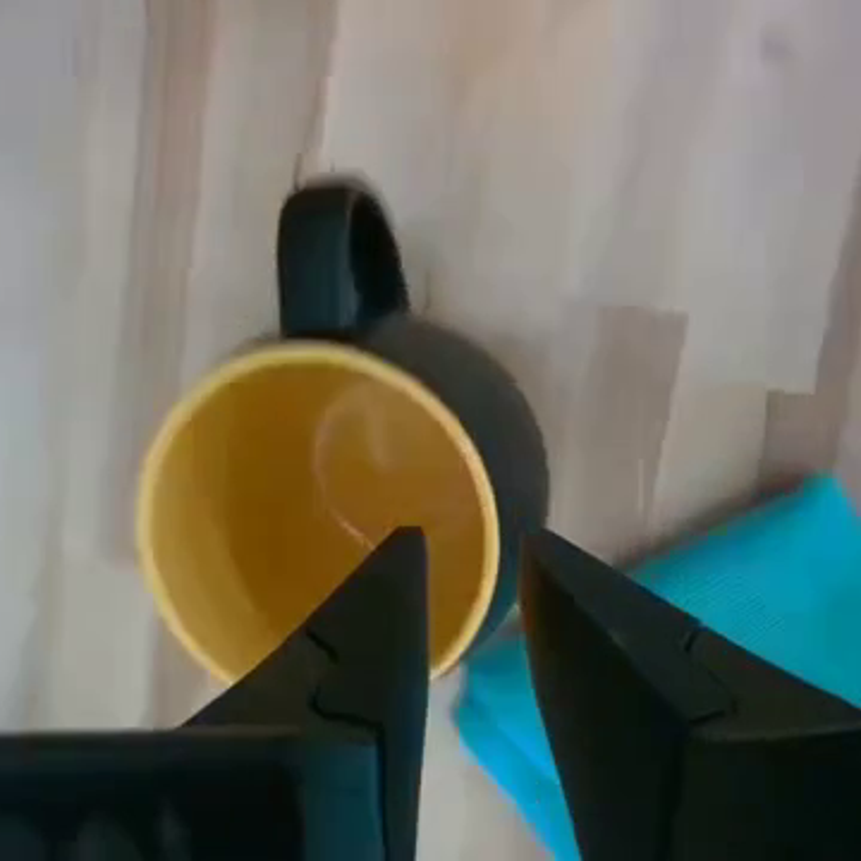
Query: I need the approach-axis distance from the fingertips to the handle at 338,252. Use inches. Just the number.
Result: 4.2
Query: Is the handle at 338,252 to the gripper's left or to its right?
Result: left
